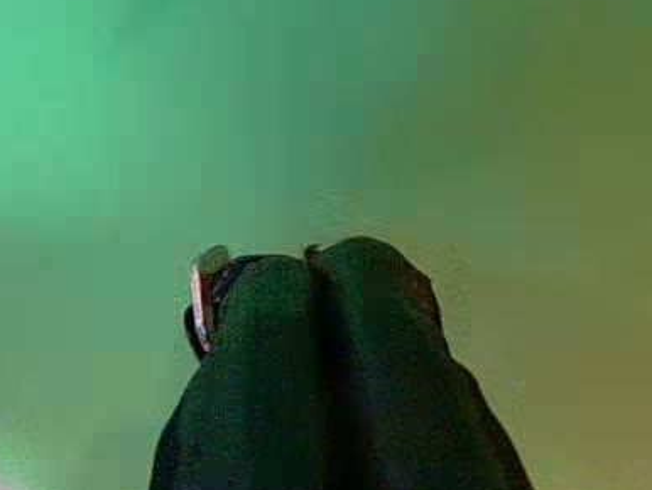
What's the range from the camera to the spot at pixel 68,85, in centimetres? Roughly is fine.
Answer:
The depth is 12 centimetres.
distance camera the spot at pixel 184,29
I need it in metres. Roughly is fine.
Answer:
I'd say 0.10 metres.
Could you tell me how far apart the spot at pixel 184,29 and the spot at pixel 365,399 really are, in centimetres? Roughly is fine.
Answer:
Straight line: 6 centimetres.
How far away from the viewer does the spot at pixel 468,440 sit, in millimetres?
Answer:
The depth is 63 millimetres.
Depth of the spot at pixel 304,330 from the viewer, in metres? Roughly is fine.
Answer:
About 0.07 metres.
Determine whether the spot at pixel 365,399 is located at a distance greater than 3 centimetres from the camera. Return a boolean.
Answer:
True
